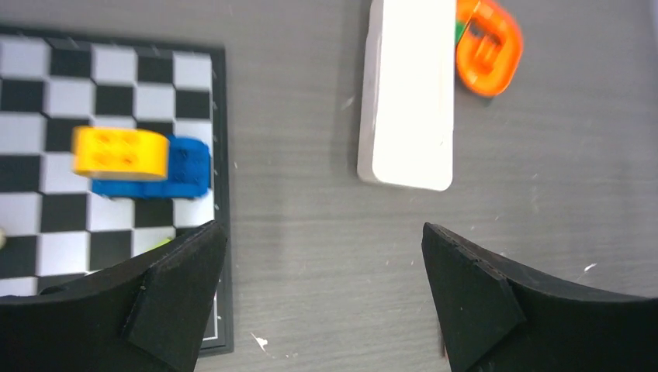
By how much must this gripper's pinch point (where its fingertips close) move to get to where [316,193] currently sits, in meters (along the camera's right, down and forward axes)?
(-0.011, -0.011, 0.241)

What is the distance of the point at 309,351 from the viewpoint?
36.1cm

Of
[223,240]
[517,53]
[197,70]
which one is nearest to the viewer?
[223,240]

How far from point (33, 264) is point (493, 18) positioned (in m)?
0.613

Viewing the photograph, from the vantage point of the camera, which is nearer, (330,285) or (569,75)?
(330,285)

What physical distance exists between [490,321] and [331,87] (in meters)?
0.370

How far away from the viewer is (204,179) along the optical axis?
1.037ft

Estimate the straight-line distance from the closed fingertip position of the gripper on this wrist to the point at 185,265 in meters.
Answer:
0.061

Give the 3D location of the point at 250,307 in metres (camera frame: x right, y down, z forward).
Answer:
(-0.082, 0.126, 0.349)

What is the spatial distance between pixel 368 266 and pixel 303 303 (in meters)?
0.087

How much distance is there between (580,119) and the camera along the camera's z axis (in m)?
0.559

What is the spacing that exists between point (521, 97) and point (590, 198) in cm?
19.9

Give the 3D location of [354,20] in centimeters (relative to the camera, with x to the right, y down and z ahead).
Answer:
(3.5, -22.3, 44.6)

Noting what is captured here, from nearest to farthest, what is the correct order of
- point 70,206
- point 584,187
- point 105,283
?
point 105,283 → point 70,206 → point 584,187

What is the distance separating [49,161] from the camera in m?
0.299

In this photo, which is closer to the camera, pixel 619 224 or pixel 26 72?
pixel 26 72

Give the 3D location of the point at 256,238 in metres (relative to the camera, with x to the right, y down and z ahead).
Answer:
(-0.078, 0.055, 0.361)

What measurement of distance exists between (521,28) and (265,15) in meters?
0.422

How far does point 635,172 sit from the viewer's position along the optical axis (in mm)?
583

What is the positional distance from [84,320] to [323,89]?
383 mm

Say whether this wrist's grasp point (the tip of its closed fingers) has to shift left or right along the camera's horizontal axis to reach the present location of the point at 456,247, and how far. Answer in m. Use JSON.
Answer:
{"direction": "right", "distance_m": 0.045}

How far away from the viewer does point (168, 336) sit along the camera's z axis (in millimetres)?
95

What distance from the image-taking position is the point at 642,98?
62.2 centimetres

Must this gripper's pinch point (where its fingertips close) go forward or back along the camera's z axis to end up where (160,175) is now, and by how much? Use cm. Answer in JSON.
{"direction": "forward", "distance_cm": 11.8}

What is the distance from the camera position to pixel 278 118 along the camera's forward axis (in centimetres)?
39.0

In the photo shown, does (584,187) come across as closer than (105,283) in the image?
No

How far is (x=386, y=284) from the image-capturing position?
0.401 m
